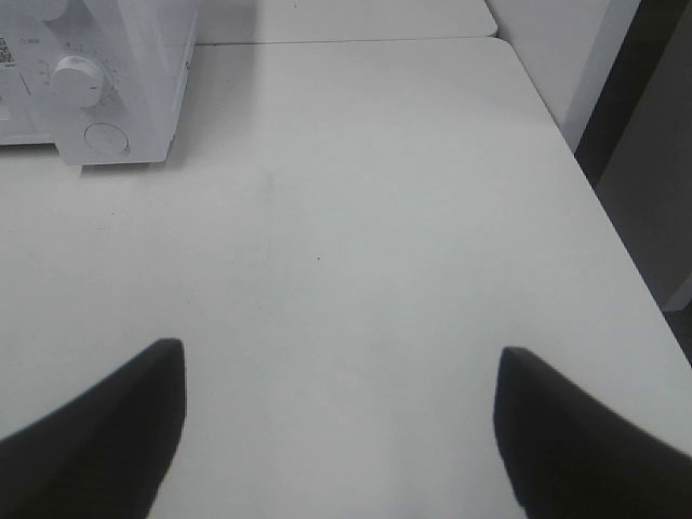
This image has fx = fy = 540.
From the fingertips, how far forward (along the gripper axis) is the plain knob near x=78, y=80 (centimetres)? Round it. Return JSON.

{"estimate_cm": 34}

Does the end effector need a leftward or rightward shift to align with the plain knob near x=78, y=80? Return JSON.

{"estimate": "left"}

